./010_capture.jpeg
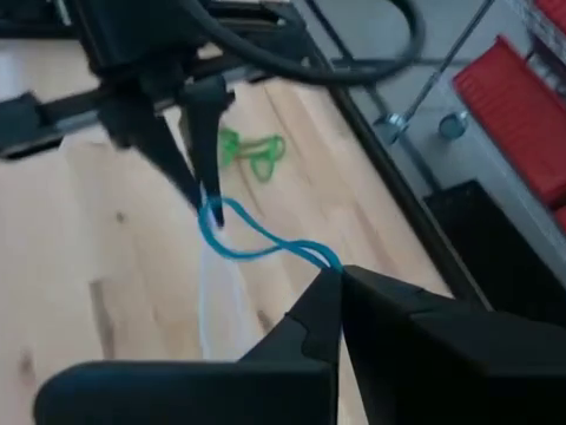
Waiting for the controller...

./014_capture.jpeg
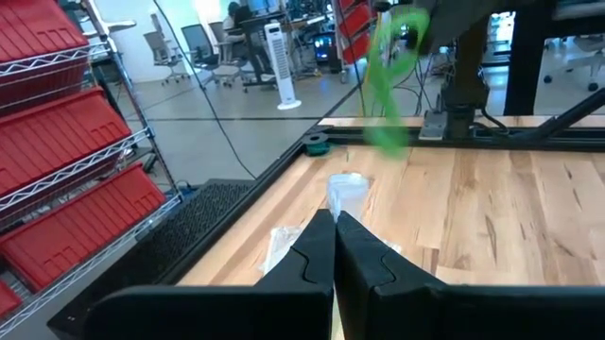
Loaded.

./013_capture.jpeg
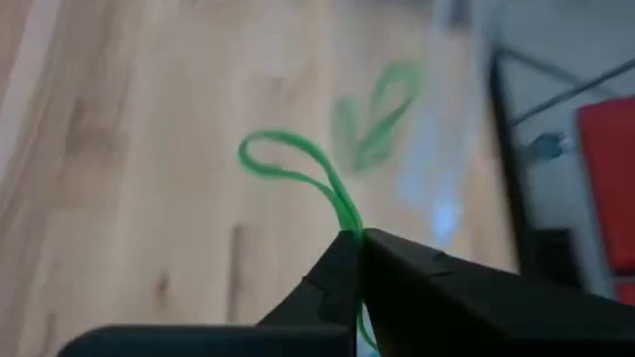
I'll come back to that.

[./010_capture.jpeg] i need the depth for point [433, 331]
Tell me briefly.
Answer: Close to 5.4 centimetres.
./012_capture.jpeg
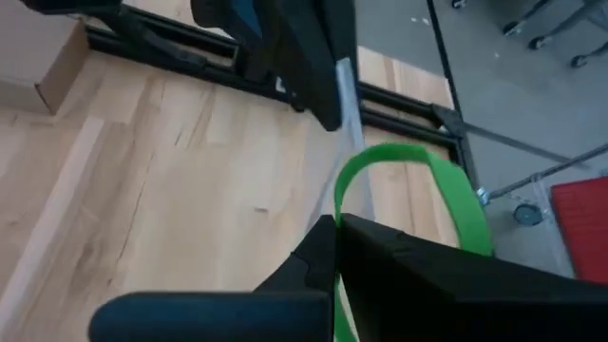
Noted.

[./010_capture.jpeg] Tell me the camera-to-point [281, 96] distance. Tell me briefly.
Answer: I'd say 54.6 centimetres.
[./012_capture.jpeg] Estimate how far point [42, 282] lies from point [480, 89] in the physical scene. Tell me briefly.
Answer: Best guess: 246.9 centimetres.
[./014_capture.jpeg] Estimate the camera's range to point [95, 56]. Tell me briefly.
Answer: Estimated at 113.1 centimetres.
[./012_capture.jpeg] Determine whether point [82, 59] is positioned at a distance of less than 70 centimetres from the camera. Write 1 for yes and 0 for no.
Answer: 1
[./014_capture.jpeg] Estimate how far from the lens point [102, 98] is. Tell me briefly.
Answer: Its depth is about 122.1 centimetres.
